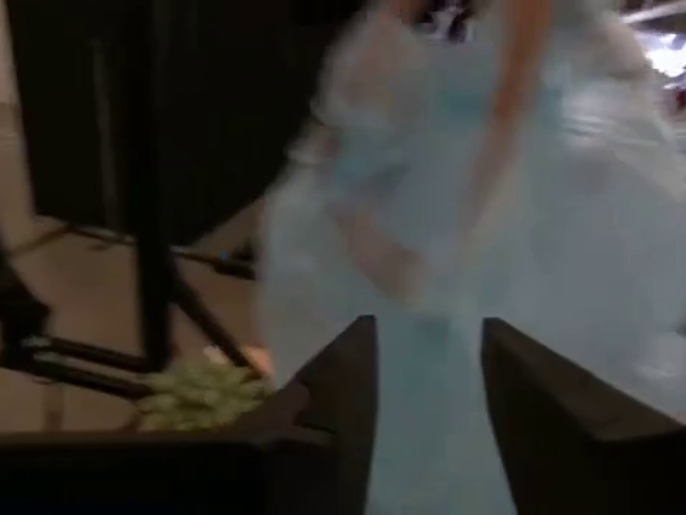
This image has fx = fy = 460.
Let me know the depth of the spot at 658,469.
Roughly 41 millimetres.
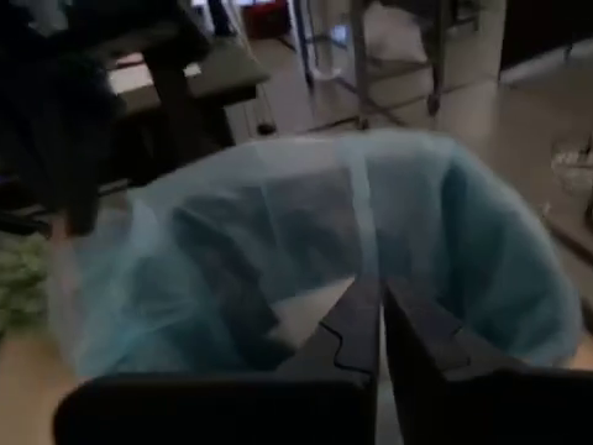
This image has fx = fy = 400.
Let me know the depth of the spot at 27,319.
Roughly 528 millimetres.
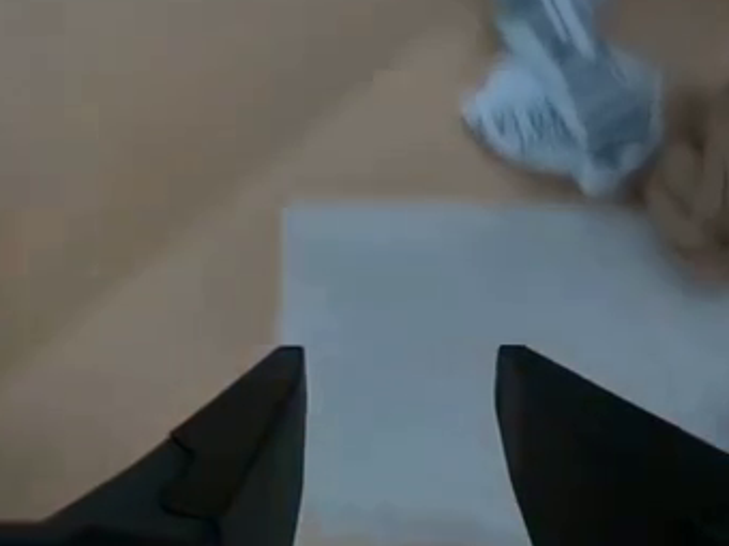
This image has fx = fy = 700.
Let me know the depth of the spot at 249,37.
Roughly 175 millimetres.
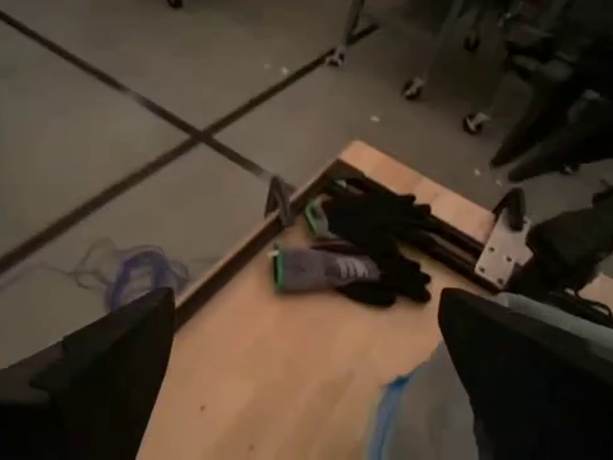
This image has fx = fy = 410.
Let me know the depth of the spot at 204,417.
Roughly 470 millimetres.
